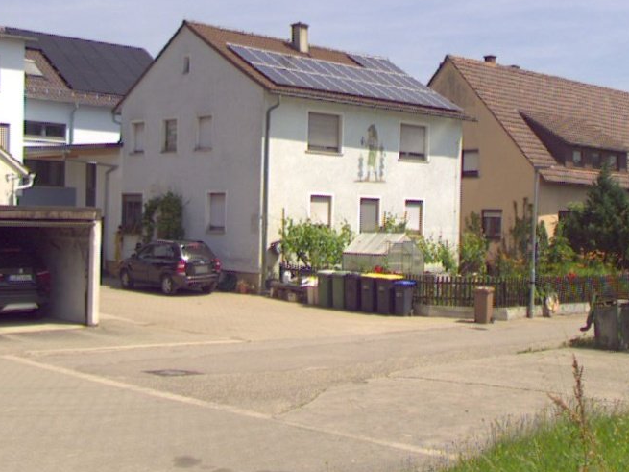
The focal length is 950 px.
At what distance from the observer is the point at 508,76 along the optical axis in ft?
158

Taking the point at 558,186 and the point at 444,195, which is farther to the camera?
the point at 558,186

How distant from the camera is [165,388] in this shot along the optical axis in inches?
509

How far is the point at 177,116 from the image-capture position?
1370 inches

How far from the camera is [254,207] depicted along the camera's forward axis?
31.7 metres

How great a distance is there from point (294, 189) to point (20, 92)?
12980 mm

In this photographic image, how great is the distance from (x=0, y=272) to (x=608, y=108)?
41.1 m

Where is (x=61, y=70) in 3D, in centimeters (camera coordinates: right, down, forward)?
(-1104, -693, 4105)

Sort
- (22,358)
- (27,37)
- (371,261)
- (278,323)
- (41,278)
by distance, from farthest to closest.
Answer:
(27,37) > (371,261) > (278,323) > (41,278) > (22,358)

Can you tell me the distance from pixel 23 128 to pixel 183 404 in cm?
3485

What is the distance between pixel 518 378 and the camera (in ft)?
47.1

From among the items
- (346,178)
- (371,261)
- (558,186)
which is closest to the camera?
(371,261)

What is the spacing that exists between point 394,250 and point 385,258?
7.63ft

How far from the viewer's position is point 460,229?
128 ft

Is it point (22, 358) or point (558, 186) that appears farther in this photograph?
point (558, 186)

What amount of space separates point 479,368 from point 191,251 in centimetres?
1643

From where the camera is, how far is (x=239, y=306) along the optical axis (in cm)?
2738

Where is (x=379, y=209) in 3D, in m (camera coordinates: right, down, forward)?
(2.39, -0.94, 35.52)

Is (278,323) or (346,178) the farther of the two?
(346,178)

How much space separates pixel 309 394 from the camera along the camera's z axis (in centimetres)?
1270

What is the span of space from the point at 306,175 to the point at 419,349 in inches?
589

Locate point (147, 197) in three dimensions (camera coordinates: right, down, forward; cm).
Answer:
(-642, -142, 3619)

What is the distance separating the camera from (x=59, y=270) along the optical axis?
21.5m
